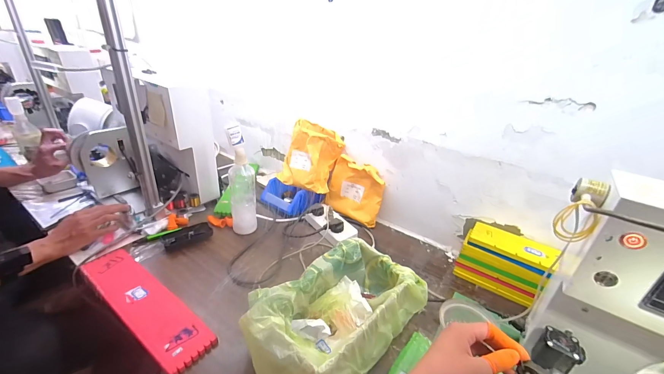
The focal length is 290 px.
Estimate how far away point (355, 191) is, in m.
0.81
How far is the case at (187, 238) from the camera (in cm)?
70.8
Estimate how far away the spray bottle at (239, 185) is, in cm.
70.2
